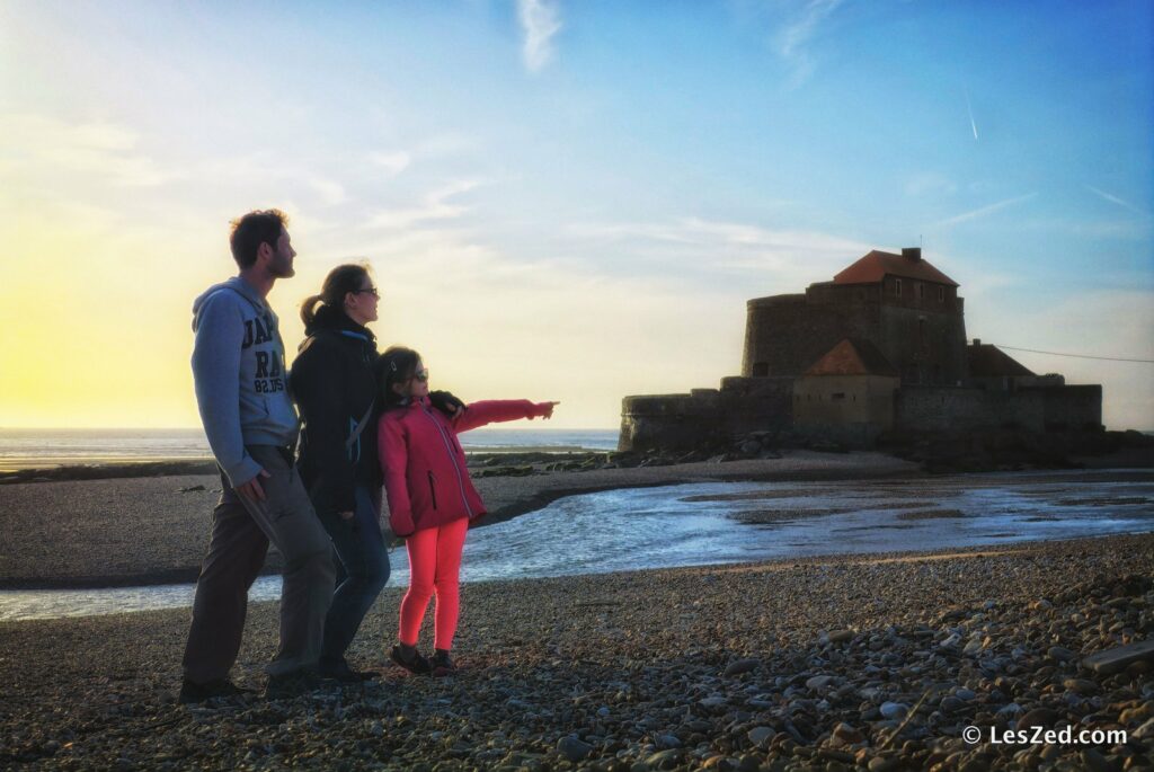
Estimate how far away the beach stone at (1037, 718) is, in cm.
317.0
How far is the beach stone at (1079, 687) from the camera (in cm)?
343.8
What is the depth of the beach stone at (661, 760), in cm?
305.5
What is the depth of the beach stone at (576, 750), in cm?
322.5
